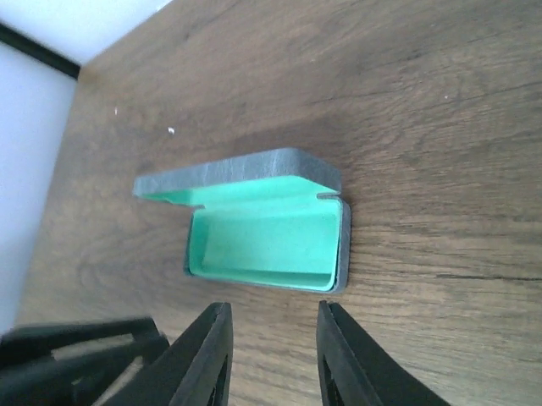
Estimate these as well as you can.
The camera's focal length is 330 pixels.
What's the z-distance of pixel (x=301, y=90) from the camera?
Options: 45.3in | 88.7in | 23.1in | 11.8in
11.8in
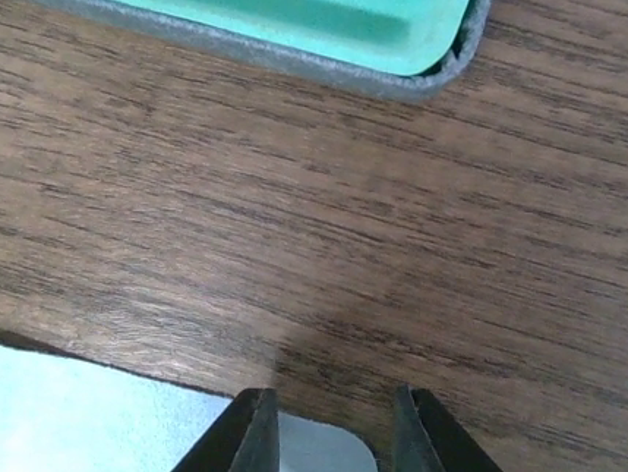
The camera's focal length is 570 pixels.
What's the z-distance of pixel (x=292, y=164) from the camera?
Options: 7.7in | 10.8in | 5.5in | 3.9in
3.9in
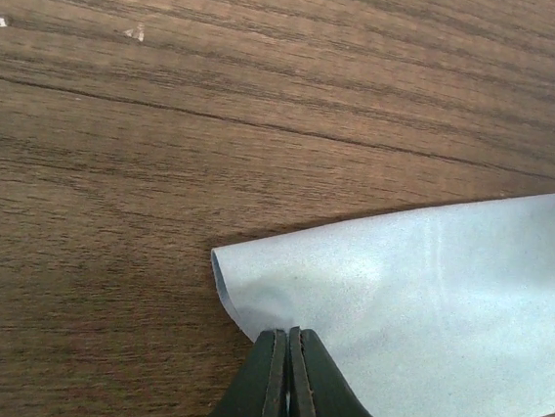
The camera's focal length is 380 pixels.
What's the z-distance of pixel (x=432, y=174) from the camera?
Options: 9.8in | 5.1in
5.1in
